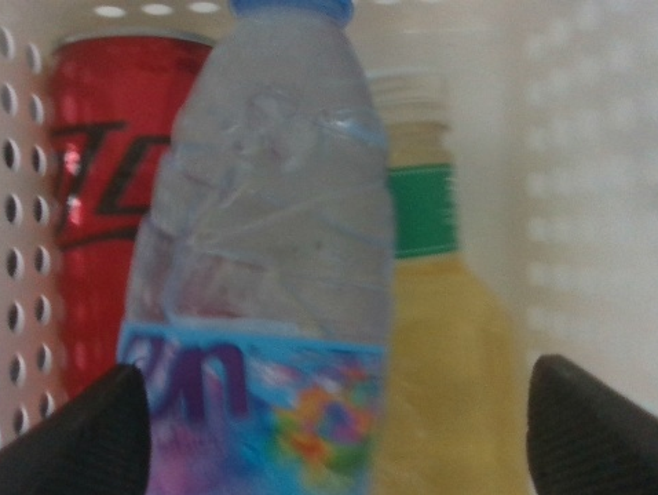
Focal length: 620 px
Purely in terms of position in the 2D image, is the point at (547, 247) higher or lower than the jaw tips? higher
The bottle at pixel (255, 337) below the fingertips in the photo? no
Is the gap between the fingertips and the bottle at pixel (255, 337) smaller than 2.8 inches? yes
